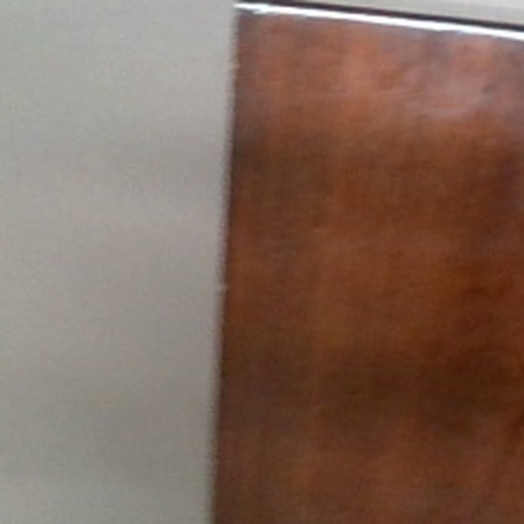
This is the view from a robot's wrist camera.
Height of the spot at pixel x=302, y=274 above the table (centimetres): 21
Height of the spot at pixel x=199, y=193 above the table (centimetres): 0
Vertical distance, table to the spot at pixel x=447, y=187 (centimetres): 21
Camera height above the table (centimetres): 54
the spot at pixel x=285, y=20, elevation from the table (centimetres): 21
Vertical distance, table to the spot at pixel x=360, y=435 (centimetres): 21
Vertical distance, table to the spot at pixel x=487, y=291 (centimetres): 21
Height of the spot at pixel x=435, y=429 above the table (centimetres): 21
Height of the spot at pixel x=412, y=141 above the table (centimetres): 21
